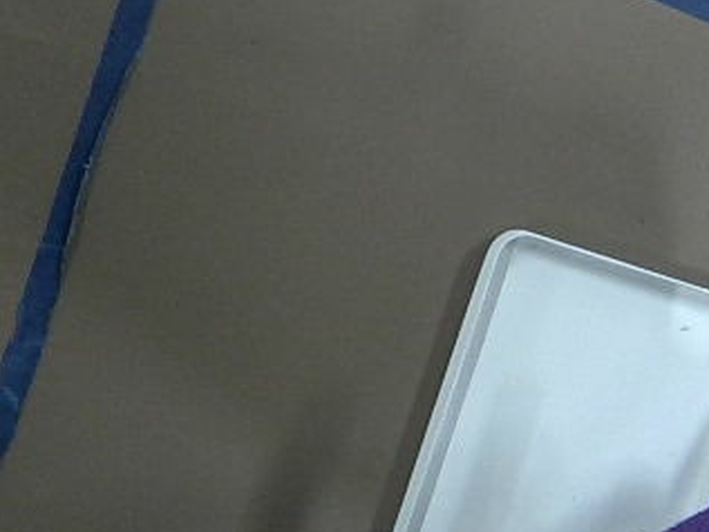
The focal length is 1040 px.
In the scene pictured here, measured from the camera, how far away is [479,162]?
332 millimetres

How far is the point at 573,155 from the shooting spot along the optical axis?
1.111ft

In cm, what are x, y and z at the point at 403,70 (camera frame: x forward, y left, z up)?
(32.0, -1.5, 6.1)

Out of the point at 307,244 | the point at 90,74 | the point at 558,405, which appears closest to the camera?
the point at 90,74

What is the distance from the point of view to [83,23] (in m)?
0.298

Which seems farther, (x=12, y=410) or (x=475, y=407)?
(x=475, y=407)

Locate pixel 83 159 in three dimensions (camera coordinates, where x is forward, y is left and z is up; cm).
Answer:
(30.5, 7.8, 3.1)

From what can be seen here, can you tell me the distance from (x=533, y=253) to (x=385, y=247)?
0.050 meters

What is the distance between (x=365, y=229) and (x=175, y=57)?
7.8cm

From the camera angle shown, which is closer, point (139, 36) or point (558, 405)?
point (139, 36)

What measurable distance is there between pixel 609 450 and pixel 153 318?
0.527 ft

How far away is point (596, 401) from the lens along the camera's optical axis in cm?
35.5

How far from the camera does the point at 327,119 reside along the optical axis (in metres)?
0.318

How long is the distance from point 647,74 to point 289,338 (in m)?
0.146

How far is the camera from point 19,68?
29.6 cm

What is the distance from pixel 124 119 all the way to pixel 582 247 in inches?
6.03

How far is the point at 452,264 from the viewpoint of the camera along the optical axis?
337 millimetres

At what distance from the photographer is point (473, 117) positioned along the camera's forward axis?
32.9 centimetres

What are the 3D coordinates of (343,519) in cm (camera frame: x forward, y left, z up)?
(34.6, 0.3, -8.2)

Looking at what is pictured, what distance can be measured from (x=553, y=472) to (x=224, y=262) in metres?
0.134

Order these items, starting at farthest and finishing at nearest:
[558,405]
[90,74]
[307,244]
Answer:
[558,405], [307,244], [90,74]

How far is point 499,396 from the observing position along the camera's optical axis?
34.7 centimetres
